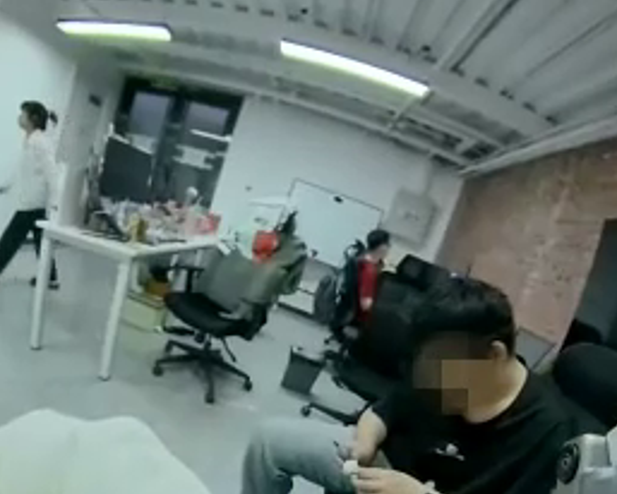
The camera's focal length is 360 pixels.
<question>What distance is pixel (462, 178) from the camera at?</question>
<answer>The camera is 4.867 m from pixel (462, 178).</answer>
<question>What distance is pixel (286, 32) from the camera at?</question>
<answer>The camera is 3.288 m from pixel (286, 32).</answer>
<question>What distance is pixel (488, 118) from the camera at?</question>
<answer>The camera is 3.801 m from pixel (488, 118).</answer>
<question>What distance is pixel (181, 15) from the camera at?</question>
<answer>The camera is 3.263 m from pixel (181, 15).</answer>
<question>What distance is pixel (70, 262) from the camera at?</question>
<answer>The camera is 3.541 m from pixel (70, 262).</answer>
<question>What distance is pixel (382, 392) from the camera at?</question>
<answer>The camera is 1.883 m from pixel (382, 392).</answer>
